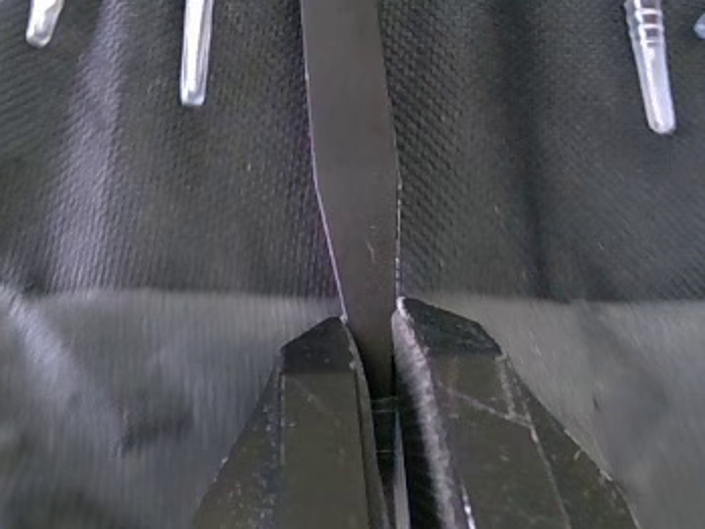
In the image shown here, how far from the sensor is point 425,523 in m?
0.07

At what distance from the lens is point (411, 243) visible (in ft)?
0.37

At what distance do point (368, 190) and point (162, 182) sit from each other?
0.03 metres

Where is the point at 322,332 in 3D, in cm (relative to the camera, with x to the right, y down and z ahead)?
(-0.4, 0.8, 9.1)

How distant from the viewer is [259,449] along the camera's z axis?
7.1 cm

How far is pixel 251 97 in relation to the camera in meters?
0.12

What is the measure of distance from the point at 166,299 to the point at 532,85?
67mm

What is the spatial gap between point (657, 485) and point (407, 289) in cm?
4.3

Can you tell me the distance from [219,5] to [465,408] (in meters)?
0.08

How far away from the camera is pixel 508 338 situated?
0.382 feet

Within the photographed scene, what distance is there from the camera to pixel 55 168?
0.11 m

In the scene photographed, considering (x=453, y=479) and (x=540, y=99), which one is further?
(x=540, y=99)

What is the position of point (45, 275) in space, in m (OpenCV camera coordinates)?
(-0.042, 0.002, 0.106)

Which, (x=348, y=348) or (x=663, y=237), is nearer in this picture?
(x=348, y=348)

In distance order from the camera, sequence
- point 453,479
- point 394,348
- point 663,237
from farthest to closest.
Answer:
point 663,237 > point 394,348 > point 453,479

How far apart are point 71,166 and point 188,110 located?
19 mm

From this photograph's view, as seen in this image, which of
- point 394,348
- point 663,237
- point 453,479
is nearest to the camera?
point 453,479

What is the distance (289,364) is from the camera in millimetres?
81

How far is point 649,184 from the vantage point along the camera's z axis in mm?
130

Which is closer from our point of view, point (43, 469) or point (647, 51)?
point (43, 469)

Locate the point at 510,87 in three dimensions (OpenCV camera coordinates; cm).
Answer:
(2.5, -2.8, 12.7)

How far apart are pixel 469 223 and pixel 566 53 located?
0.122ft

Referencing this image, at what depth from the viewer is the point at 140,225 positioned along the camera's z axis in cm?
10.9
